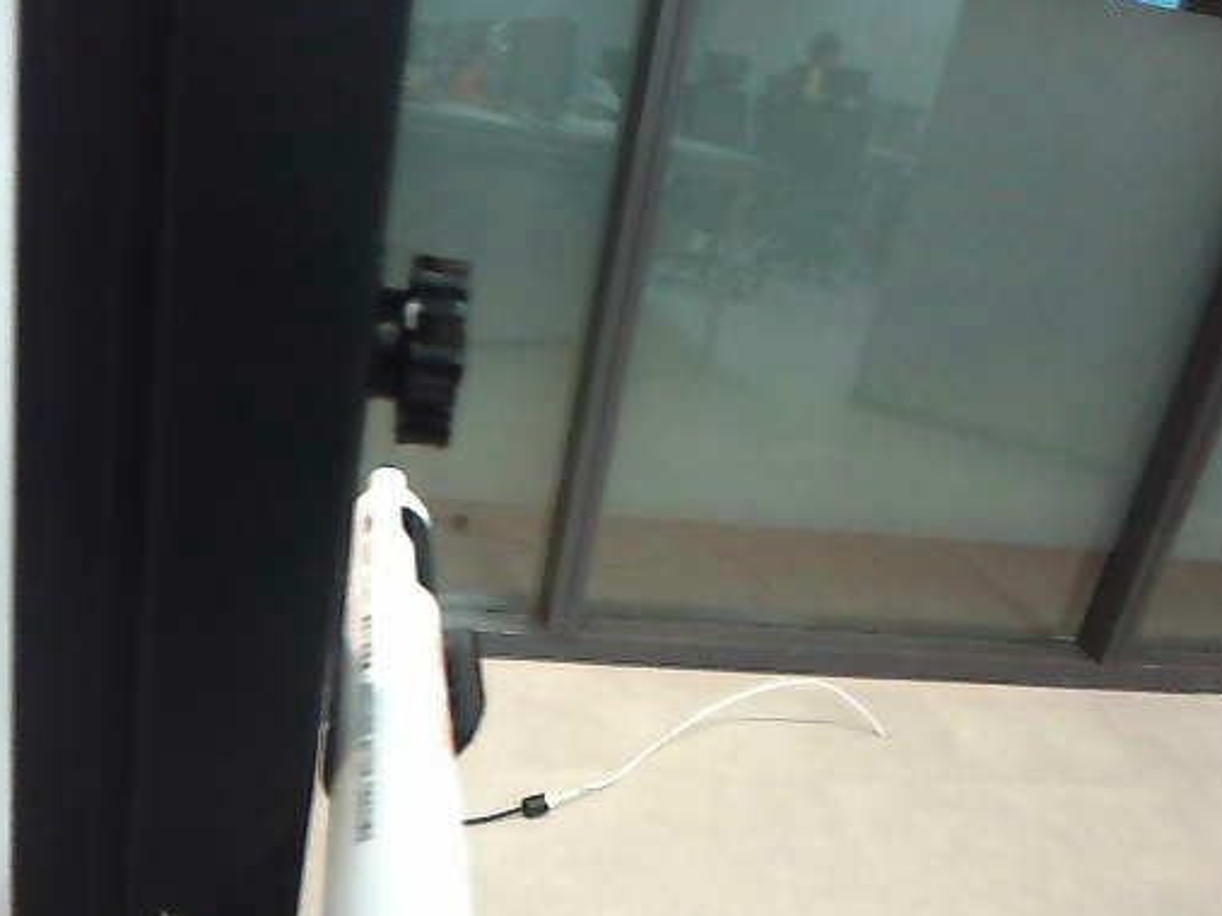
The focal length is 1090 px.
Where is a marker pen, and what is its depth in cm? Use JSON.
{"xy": [398, 762], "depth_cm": 12.4}
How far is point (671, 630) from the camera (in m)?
1.816
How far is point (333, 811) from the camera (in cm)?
12.1
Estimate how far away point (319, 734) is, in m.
0.128
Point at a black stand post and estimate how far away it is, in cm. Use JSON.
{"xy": [215, 495], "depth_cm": 11.5}
